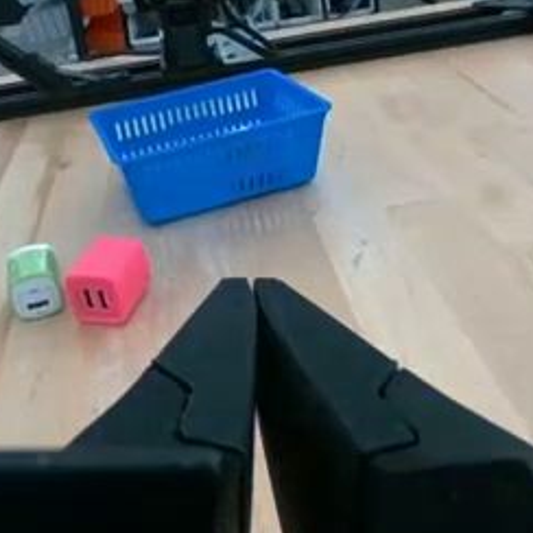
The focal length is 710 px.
Input: How wide must the gripper open to fit around the blue basket at [212, 145] (centimetres)? Number only.
Output: 14
Input: Which of the blue basket at [212, 145] and the red charger block at [105, 280] is at the greater distance from the camera?
Output: blue basket
